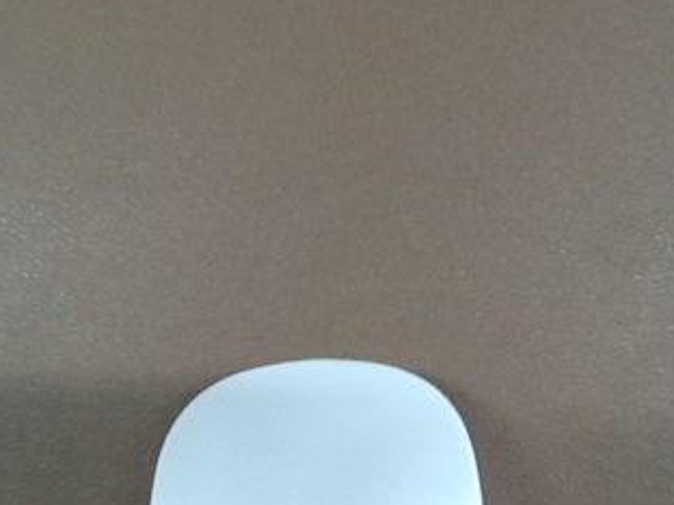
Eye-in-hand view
distant one of point (89, 124), point (312, 465) ... Point (89, 124).
lens-to-point (208, 206) distance ... 0.16 meters.
point (227, 314) camera distance ... 0.15 meters.
point (236, 372) distance to camera ... 0.15 meters.
depth at point (407, 305) ... 0.15 meters.
